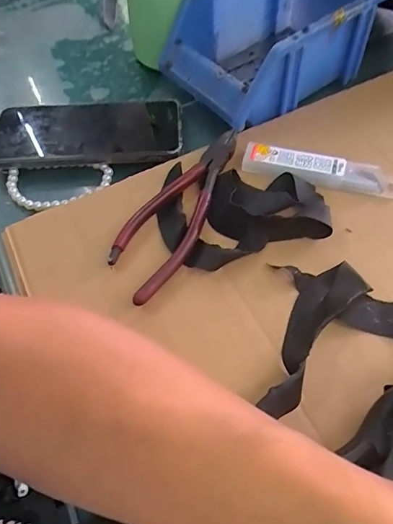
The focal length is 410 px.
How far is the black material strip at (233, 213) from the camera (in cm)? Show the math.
Edge pixels: (164, 244), (323, 197)
Real span parallel to the image plane: about 12.2 cm
Span in pixels = sqrt((323 - 164)^2 + (244 - 197)^2) = 166 px
Distance from the camera = focal length * real span / span in pixels = 410 * 12.2 / 166 = 30.1 cm
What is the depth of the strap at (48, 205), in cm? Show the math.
Edge pixels: (6, 188), (111, 182)
Real span parallel to the image plane: about 8.9 cm
Span in pixels = sqrt((111 - 6)^2 + (188 - 182)^2) = 105 px
Distance from the camera = focal length * real span / span in pixels = 410 * 8.9 / 105 = 34.8 cm
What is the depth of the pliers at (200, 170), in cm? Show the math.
Edge pixels: (237, 133), (110, 265)
Real span parallel to the image plane: about 13.9 cm
Span in pixels = sqrt((237 - 110)^2 + (265 - 133)^2) = 183 px
Distance from the camera = focal length * real span / span in pixels = 410 * 13.9 / 183 = 31.1 cm
